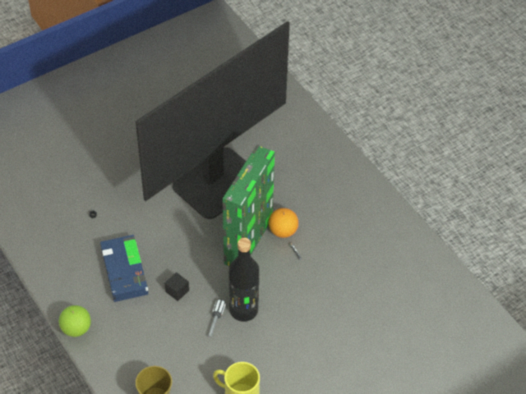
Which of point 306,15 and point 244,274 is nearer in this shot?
point 244,274

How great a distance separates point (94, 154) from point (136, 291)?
19.93 inches

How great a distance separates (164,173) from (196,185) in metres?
0.242

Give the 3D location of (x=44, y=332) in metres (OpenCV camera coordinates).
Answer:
(-0.709, 0.439, 3.823)

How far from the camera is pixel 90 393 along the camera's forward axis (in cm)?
369.0

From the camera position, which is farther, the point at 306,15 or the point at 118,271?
the point at 306,15

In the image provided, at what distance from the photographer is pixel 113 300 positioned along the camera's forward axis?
3065mm

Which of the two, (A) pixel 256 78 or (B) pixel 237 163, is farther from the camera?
(B) pixel 237 163

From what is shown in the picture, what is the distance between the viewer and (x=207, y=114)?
304.4 centimetres

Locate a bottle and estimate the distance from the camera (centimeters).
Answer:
[243, 284], 290.5 centimeters

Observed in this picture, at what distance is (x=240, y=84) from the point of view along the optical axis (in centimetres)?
307.1

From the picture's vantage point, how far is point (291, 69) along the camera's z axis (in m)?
4.551

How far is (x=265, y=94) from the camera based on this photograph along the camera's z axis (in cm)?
319.3

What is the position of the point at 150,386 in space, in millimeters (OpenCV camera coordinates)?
(-278, 469, 2911)

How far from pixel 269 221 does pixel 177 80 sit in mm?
623

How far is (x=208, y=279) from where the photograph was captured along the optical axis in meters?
3.123

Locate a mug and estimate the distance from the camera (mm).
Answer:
(239,378), 2908 mm

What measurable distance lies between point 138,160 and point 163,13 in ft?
1.853

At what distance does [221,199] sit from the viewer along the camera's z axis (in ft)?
10.733
